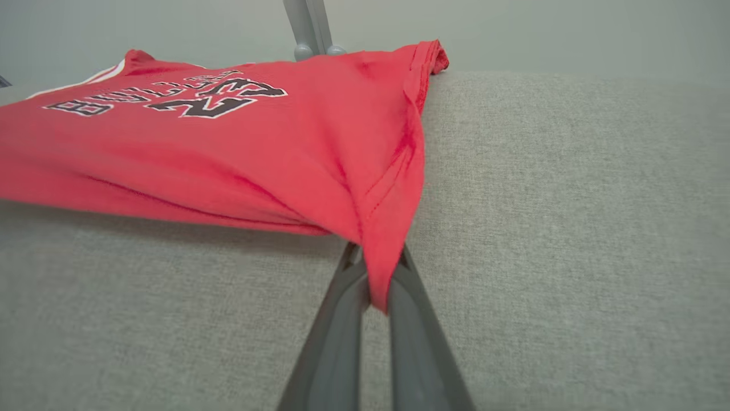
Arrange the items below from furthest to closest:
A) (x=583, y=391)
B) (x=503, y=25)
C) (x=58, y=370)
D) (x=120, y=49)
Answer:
(x=120, y=49) > (x=503, y=25) > (x=58, y=370) > (x=583, y=391)

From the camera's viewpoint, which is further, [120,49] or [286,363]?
[120,49]

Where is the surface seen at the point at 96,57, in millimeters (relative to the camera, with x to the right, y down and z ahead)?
(-664, -366, 658)

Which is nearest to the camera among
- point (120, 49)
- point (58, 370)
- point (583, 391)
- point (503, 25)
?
point (583, 391)

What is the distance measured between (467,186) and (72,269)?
0.851 feet

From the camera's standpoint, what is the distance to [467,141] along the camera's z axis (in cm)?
20.3

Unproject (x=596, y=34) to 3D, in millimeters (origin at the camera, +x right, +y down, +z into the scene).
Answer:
(366, -271, 428)

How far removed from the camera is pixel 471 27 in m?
0.46

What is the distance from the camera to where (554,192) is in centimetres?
17.4

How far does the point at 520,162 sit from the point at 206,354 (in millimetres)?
218

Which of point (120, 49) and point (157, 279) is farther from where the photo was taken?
point (120, 49)

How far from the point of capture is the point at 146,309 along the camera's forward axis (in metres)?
0.15

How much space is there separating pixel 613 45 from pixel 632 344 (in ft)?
1.72

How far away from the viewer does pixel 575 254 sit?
0.15 metres

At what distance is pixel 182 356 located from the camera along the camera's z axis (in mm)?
140

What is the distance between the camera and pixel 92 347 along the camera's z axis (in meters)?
0.15

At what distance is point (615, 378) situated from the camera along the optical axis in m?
0.12

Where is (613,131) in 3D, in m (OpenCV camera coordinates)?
(0.183, -0.055, 0.201)

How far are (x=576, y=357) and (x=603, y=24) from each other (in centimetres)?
52.6

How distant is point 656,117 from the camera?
20.7 cm

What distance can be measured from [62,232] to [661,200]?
39.8cm

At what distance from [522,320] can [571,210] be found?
0.08 metres

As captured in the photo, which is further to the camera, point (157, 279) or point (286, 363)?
point (157, 279)
